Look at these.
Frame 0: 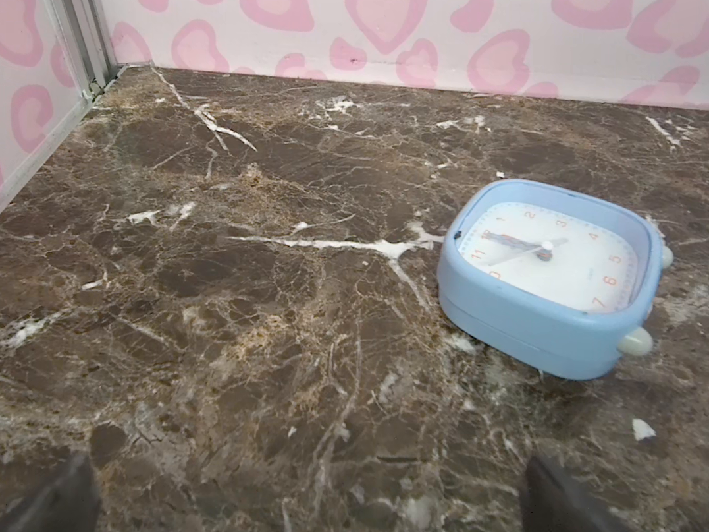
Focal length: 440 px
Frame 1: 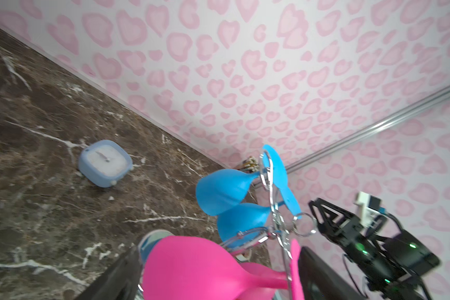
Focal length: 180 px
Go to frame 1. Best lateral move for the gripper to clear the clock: right.
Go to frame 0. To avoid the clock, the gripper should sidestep left.
